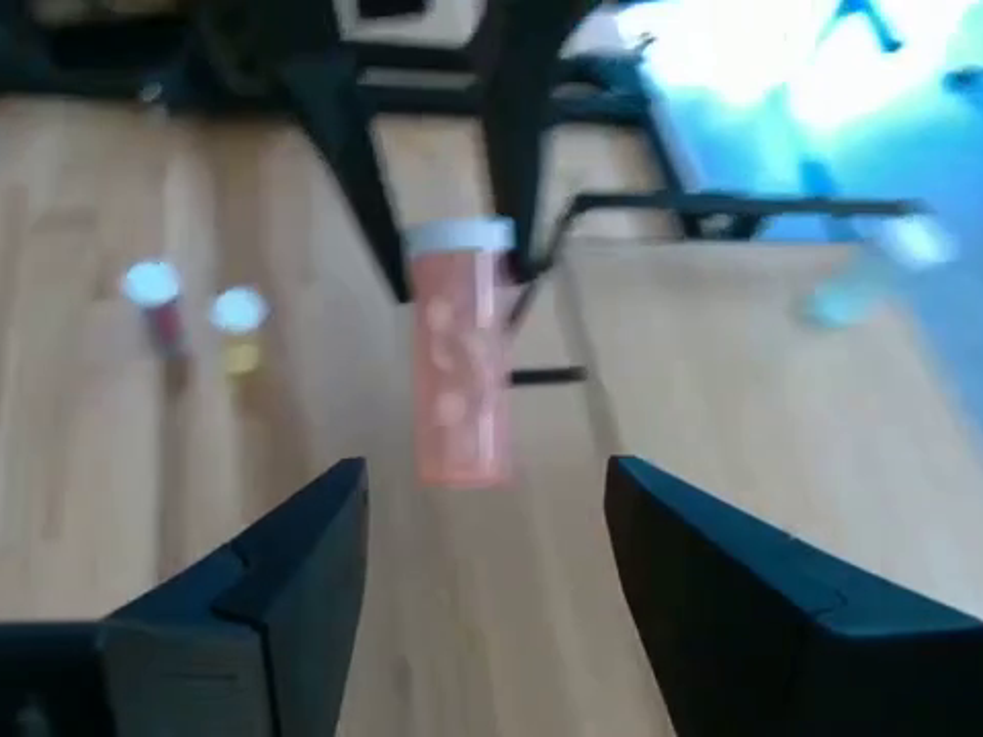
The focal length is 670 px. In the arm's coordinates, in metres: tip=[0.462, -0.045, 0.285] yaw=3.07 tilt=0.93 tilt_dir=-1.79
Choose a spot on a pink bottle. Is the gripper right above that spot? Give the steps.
Pink bottle: pixel (455, 246)
Spot straight below the gripper: (346, 684)
Offset right in the picture ~ -0.007 m, after correcting for the viewing angle (in raw pixels, the point is right of the landing spot)
Offset up in the picture ~ 0.047 m
Picture right, in the arm's axes = (cos(yaw), sin(yaw)) = (cos(3.07), sin(3.07)) = (-0.997, 0.072)
Picture up, in the arm's axes = (-sin(yaw), cos(yaw)) = (-0.072, -0.997)
Move = offset right * picture right + offset up * picture up = -0.007 * (-0.997, 0.072) + 0.047 * (-0.072, -0.997) = (0.004, -0.047) m
Target = tip + move = (0.462, -0.045) + (0.004, -0.047) = (0.466, -0.092) m
Length of the move = sqrt(0.004**2 + (-0.047)**2) = 0.047 m
Lined up (within 0.02 m)? 0.047 >= 0.02, so no
